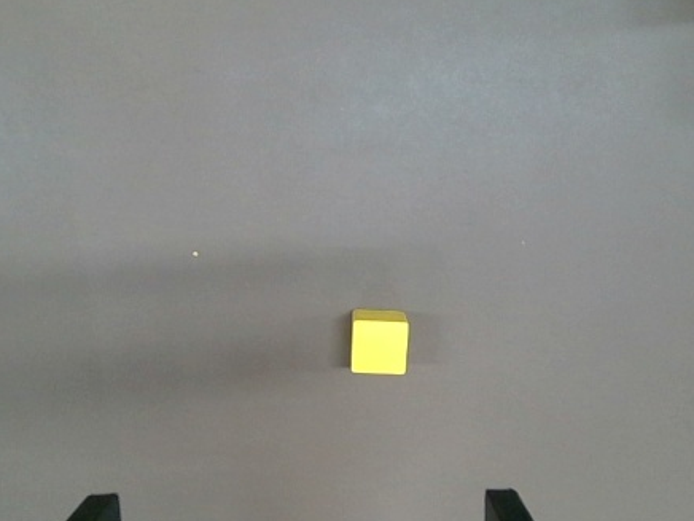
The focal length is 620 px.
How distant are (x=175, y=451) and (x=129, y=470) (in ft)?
0.17

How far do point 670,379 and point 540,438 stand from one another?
0.455 feet

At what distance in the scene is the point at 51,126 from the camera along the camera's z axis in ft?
1.85

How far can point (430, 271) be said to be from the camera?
58.3cm

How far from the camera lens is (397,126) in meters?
0.56

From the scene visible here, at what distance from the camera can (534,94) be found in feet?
1.82

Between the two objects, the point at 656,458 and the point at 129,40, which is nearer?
the point at 129,40

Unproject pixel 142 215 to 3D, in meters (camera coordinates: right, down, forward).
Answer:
(-0.192, -0.042, 0.578)

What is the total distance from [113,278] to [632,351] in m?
0.51

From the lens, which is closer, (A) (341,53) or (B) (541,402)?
(A) (341,53)

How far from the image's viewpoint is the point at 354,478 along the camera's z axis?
617mm

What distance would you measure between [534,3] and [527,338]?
11.97 inches

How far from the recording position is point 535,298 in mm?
586

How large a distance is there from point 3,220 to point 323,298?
1.022ft

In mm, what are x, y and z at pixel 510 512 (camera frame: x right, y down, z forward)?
(36, 56, 135)

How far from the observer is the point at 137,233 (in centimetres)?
58.0

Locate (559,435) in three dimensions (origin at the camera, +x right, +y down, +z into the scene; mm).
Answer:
(212, 175, 608)

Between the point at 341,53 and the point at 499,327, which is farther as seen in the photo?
the point at 499,327

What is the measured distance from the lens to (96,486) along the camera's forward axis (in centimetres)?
62.1

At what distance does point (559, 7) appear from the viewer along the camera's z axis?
21.44 inches

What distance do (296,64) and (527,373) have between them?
14.30 inches
